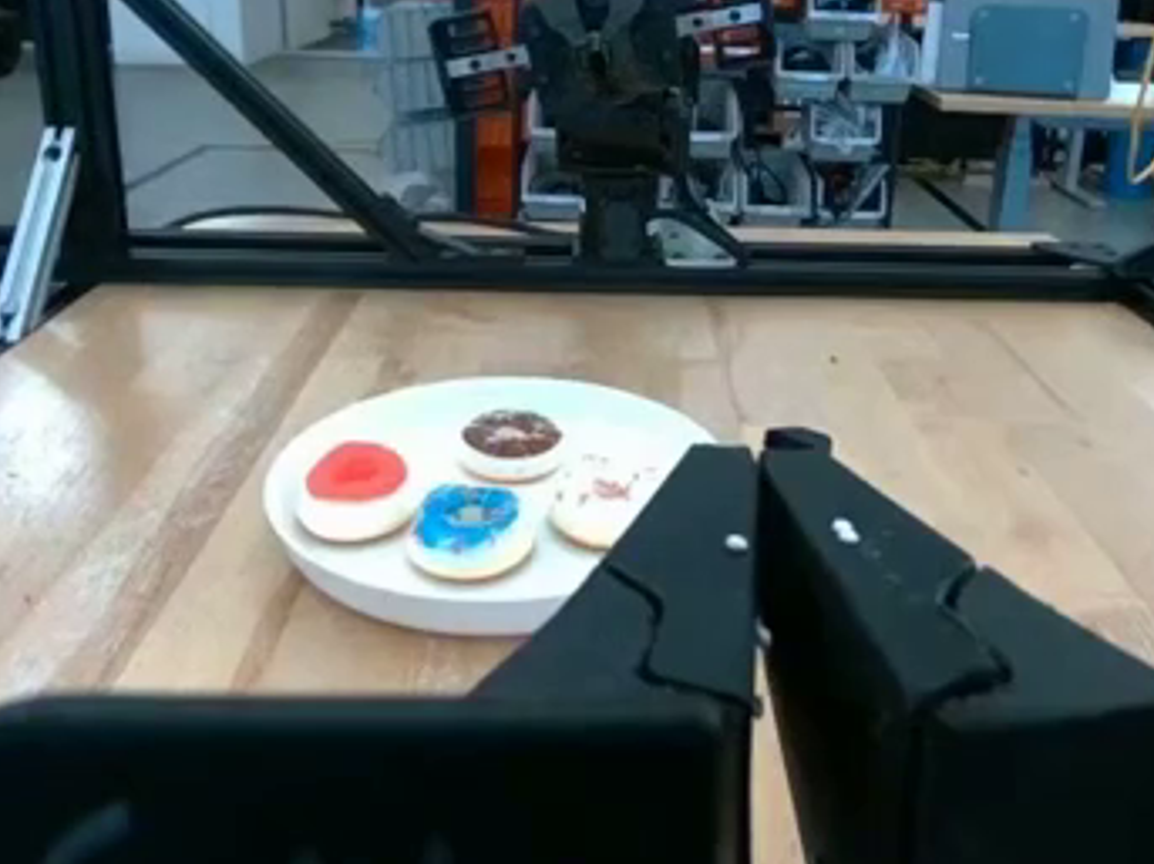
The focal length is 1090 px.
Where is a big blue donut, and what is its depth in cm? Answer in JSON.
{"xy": [472, 512], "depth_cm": 43.5}
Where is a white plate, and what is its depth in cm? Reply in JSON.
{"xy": [412, 418], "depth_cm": 51.7}
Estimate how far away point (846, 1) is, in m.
2.288
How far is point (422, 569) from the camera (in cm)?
41.1
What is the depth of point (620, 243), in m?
0.773
